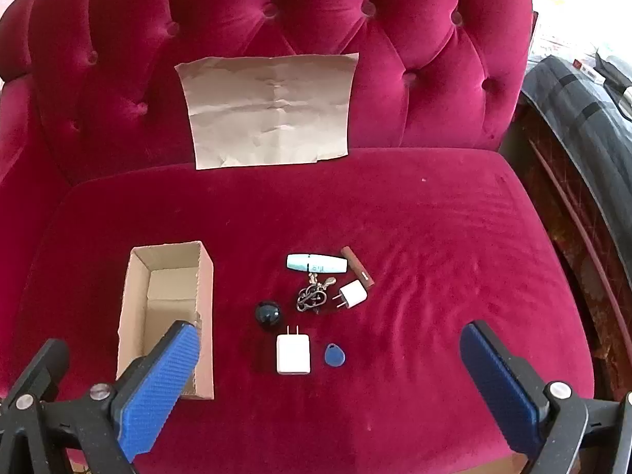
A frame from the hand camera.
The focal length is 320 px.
Q: I'm wondering whether the large white charger at (293, 353) is less wide than 2cm. Write 1 for yes and 0 for no.
A: 0
Q: Which of the creased brown paper sheet at (270, 111) and the small white charger at (352, 294) is at the front, depth-wise?
A: small white charger
Q: Work out whether the pale green tube at (316, 262) or the large white charger at (293, 353) is the more distant one.
A: pale green tube
Q: quick check: the dark round ball at (267, 314) or the brown stick at (358, 268) closer to cam?
A: dark round ball
Q: In the actual world, the creased brown paper sheet at (270, 111) is how far from the pale green tube at (316, 262) (centimetres)? Just the number.
A: 30.3
Q: Where along the depth axis is the blue key fob at (334, 356), counting from the camera (centimetres)? Just the number.
A: 40.9
